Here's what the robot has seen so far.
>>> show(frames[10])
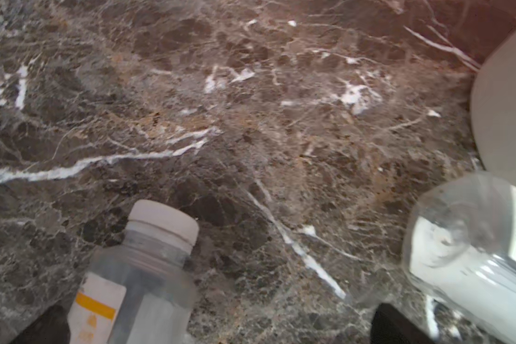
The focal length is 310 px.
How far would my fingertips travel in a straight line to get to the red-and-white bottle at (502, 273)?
Approx. 5 in.
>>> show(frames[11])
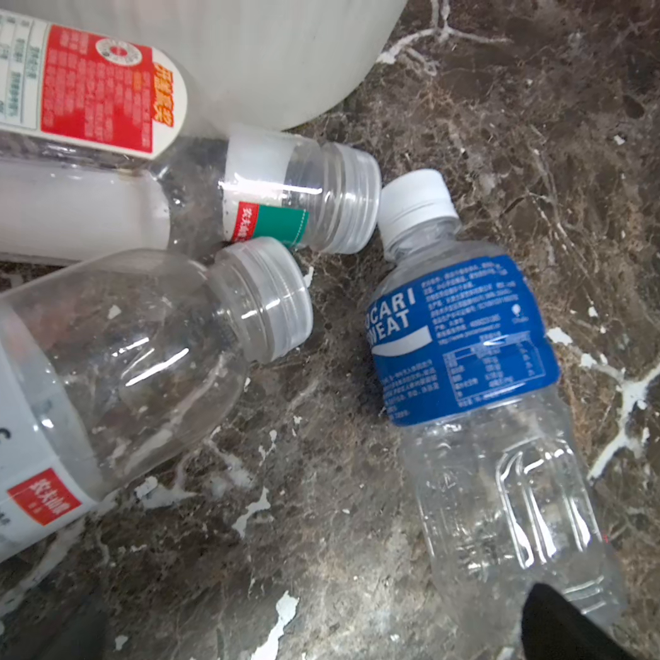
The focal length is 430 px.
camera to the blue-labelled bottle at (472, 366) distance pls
Approx. 5 in.
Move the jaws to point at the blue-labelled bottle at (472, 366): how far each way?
2 in to the right and 1 in up.
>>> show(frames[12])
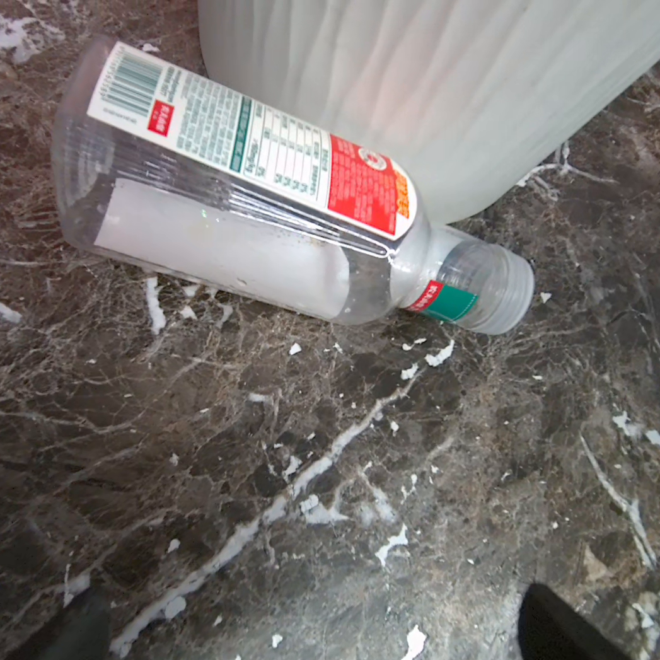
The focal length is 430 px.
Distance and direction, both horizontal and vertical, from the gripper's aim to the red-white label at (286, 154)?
0 in to the left and 3 in up.
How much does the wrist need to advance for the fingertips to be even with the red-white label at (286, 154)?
Approx. 4 in.
